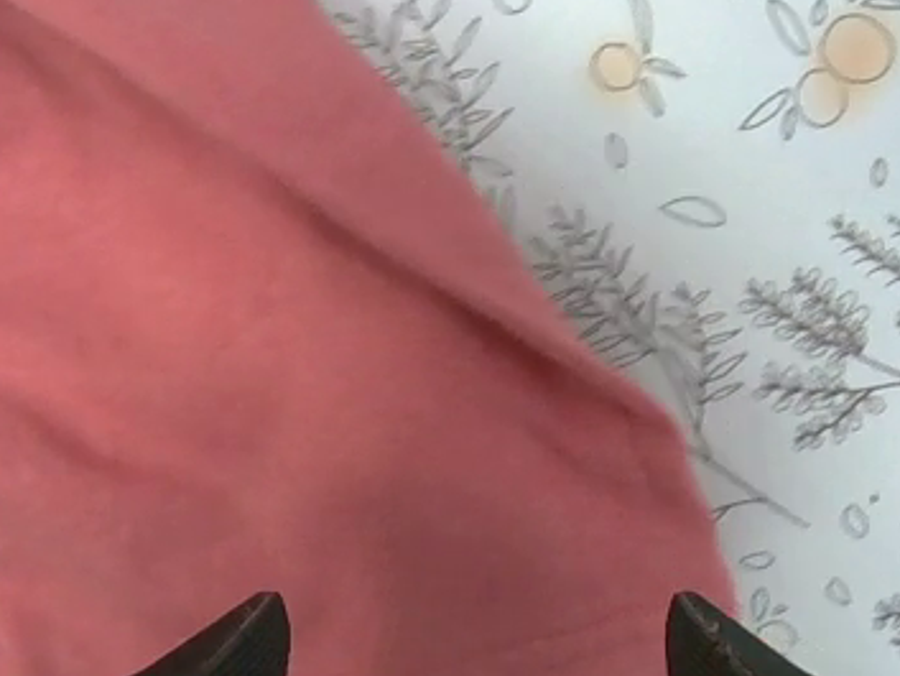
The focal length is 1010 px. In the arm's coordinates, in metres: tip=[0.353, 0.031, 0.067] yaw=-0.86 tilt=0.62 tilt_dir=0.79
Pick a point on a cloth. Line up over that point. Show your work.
Cloth: pixel (93, 320)
Where the gripper would land: (490, 528)
Offset right in the picture ~ -0.075 m
Offset up in the picture ~ 0.039 m
Picture right, in the arm's axes = (cos(yaw), sin(yaw)) = (cos(-0.86), sin(-0.86)) = (0.652, -0.758)
Picture up, in the arm's axes = (-sin(yaw), cos(yaw)) = (0.758, 0.652)
Move = offset right * picture right + offset up * picture up = -0.075 * (0.652, -0.758) + 0.039 * (0.758, 0.652) = (-0.019, 0.082) m
Goal = tip + move = (0.353, 0.031) + (-0.019, 0.082) = (0.334, 0.113) m
Distance to move = sqrt((-0.019)**2 + 0.082**2) = 0.084 m
Lined up before the move (within 0.02 m)? 0.084 >= 0.02, so no
